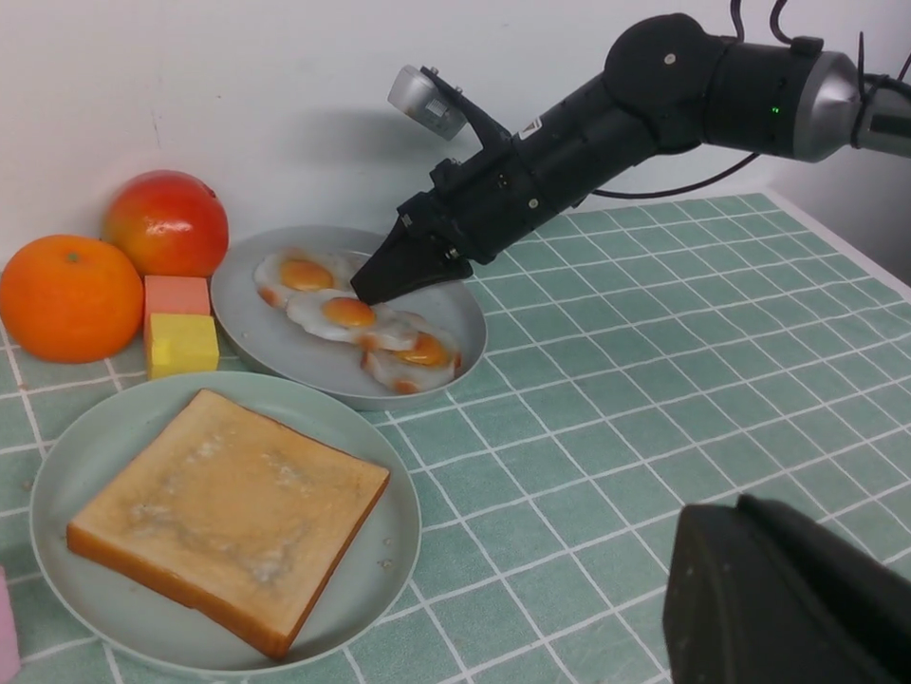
Check this for me: is the yellow block near (183, 350) wider than 9 centimeters?
A) No
B) Yes
A)
Camera stays still; the plate near (154, 630) moves. Right or left to be horizontally centred?
A) left
B) right
B)
Tell me whether the plate near (154, 630) needs to go down or up in the image to reach the yellow block near (183, 350).
A) up
B) down
A)
